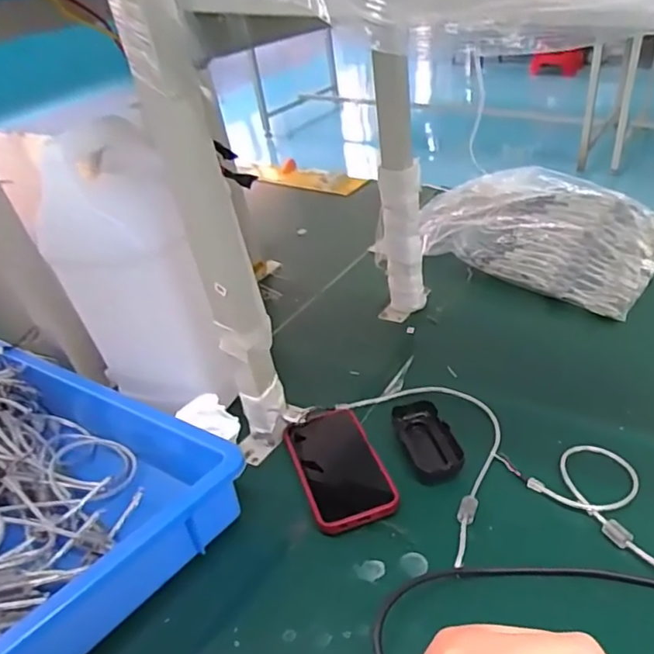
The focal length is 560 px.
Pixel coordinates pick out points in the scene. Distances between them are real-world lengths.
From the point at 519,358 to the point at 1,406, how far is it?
585 mm

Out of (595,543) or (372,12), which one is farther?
(595,543)

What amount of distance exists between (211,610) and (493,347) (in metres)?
0.472

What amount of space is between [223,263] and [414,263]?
13.40 inches

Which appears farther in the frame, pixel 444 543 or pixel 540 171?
pixel 540 171

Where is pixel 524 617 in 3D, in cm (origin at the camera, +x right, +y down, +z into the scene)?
(15.8, 23.3, 39.7)

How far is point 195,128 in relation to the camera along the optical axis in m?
0.493

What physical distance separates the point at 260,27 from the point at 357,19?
0.560 ft

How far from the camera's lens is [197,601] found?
1.526ft

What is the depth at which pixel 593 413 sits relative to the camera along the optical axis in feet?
1.954

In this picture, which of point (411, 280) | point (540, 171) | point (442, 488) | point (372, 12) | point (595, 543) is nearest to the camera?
point (372, 12)

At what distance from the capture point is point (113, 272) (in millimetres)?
637

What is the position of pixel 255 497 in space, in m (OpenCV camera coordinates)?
(-0.068, 0.175, 0.564)

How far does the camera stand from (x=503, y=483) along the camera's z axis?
1.713 ft

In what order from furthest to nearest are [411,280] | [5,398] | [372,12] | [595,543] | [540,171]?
[540,171]
[411,280]
[5,398]
[595,543]
[372,12]

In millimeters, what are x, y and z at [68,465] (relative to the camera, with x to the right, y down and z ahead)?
(-256, 149, 614)

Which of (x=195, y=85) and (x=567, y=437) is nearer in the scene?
(x=195, y=85)

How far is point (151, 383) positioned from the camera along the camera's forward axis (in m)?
0.726

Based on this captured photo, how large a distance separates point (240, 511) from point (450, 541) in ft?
0.660

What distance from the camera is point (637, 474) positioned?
50.6cm

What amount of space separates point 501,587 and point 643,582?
0.125 meters

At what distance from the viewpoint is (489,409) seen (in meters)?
0.615

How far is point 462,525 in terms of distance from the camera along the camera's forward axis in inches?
19.09
